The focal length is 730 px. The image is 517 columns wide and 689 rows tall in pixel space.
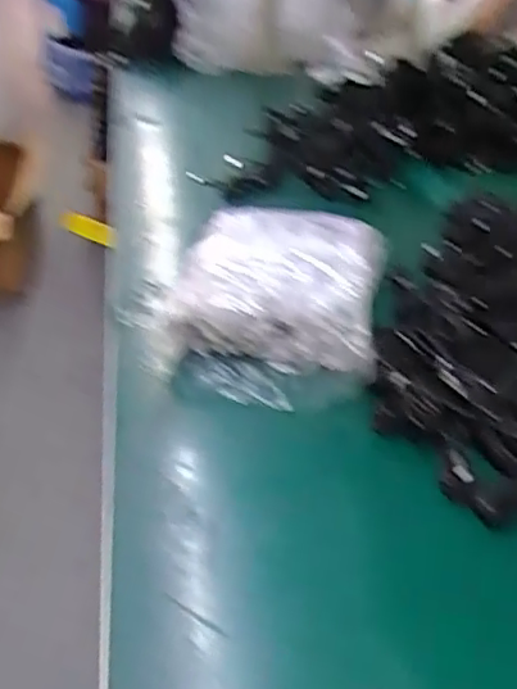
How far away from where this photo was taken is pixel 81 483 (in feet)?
6.532

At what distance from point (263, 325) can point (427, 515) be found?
22.9 centimetres

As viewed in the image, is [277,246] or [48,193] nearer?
[277,246]

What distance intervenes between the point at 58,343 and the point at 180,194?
1.008 meters

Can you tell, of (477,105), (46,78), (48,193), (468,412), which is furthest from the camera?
(46,78)

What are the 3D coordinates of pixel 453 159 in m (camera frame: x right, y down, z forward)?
(0.270, -0.255, 1.022)

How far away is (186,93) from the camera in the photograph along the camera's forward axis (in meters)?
1.072

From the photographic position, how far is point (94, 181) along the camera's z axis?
167.9 centimetres

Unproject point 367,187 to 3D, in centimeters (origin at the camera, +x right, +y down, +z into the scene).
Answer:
(13.6, -19.4, 92.3)

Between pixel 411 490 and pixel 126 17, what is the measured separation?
2.959 feet

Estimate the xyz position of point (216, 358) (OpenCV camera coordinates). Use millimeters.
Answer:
(-39, 13, 678)

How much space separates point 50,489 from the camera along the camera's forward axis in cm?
201.8

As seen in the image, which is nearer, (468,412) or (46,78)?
(468,412)

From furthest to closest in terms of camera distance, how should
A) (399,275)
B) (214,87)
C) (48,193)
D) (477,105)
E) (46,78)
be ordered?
1. (46,78)
2. (48,193)
3. (214,87)
4. (477,105)
5. (399,275)

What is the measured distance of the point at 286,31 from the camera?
1092 mm

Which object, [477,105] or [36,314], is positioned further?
[36,314]

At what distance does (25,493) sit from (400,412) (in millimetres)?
1657

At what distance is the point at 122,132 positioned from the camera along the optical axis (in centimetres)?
107.2

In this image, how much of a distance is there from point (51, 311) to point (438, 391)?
1395 millimetres

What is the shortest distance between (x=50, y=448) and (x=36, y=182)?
2.424 feet

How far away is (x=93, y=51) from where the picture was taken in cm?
166.8

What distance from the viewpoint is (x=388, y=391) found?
62.3cm

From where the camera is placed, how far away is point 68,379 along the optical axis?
190.6 cm
